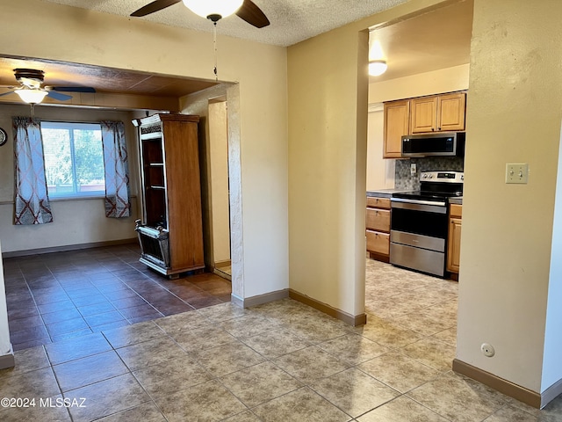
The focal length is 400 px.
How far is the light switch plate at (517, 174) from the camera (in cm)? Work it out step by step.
Edge pixels: (505, 173), (528, 173)
Real size ≈ 12.2 cm
Size in the image = 528 - 505 = 23 px
Depth = focal length * real size / size in the image = 400 * 12.2 / 23 = 212.2 cm
